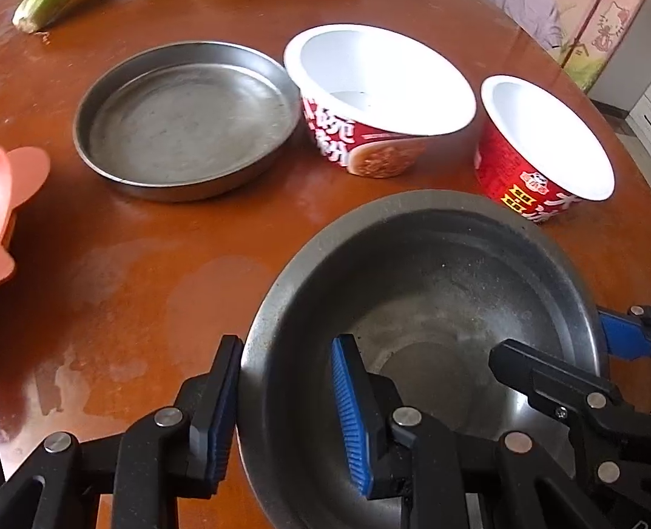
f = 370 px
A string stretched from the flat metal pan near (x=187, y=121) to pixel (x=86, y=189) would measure 75 mm.
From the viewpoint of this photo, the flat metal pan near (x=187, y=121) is 207 mm away.
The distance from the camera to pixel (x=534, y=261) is 134 mm.
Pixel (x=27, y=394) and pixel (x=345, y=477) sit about 142 mm from each other.
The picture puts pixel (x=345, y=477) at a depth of 121 mm.
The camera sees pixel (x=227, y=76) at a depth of 228 mm.
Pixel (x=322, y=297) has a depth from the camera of 130 mm.
